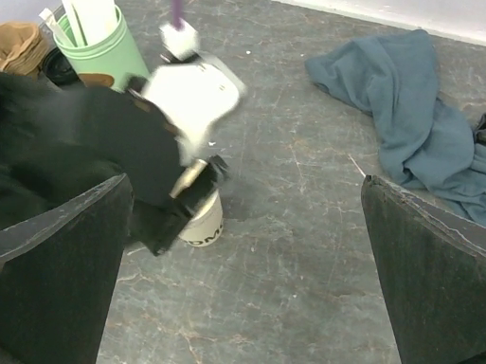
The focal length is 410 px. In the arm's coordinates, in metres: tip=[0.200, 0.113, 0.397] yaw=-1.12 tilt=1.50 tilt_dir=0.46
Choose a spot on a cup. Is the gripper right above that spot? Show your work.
Cup: at (200, 233)
Where the gripper would land: (293, 348)
Error right in the image ≈ -0.105 m
Error up in the image ≈ 0.123 m
Image right, in the arm's axes = (cos(yaw), sin(yaw)) = (cos(-1.12), sin(-1.12)) = (0.436, -0.900)
Image up, in the arm's axes = (-sin(yaw), cos(yaw)) = (0.900, 0.436)
Move = error right * image right + error up * image up = -0.105 * (0.436, -0.900) + 0.123 * (0.900, 0.436) = (0.065, 0.148) m
New position = tip + move = (0.200, 0.113) + (0.065, 0.148) = (0.265, 0.261) m
Length of the move = sqrt(0.065^2 + 0.148^2) = 0.162 m
Lined up (within 0.02 m)? 0.162 >= 0.02, so no
